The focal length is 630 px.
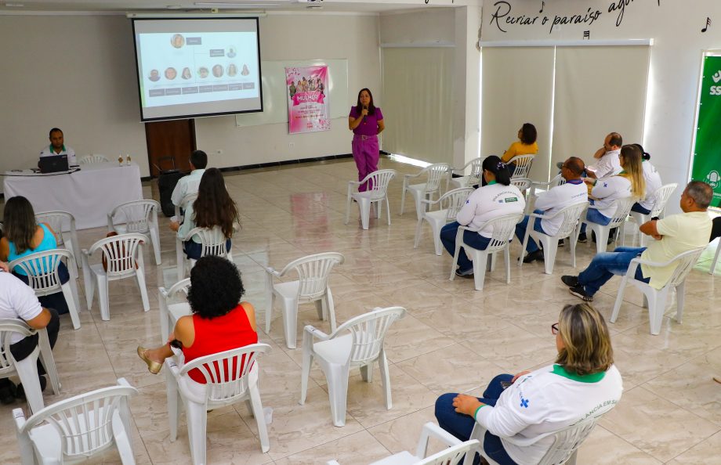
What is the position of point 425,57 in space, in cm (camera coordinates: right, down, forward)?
(116, -312, 1116)

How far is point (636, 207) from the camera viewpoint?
257 inches

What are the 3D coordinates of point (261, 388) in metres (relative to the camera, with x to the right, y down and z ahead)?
(-0.64, 1.02, 4.08)

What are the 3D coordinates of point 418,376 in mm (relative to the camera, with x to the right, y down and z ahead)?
(385, 962, 4199)

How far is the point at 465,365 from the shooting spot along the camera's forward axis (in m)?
4.33

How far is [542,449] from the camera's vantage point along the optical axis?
254 centimetres

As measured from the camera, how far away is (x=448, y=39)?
34.7 feet

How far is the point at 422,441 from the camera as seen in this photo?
2.72 m

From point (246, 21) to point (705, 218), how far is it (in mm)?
8332

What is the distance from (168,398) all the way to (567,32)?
23.7 ft

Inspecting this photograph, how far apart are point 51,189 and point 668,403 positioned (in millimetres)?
6774

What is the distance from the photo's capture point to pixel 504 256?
20.2 feet

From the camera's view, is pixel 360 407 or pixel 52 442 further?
pixel 360 407

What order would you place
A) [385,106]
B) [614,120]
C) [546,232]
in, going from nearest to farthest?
[546,232]
[614,120]
[385,106]

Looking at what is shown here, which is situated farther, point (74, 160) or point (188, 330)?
point (74, 160)

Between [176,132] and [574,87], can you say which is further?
[176,132]

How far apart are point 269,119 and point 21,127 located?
410 cm

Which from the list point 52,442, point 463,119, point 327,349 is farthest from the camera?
point 463,119

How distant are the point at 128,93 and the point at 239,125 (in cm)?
198

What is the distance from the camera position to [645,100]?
7500mm

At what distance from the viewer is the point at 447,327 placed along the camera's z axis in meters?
4.92

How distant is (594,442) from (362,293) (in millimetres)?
2619

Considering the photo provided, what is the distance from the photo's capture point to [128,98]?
1038 centimetres
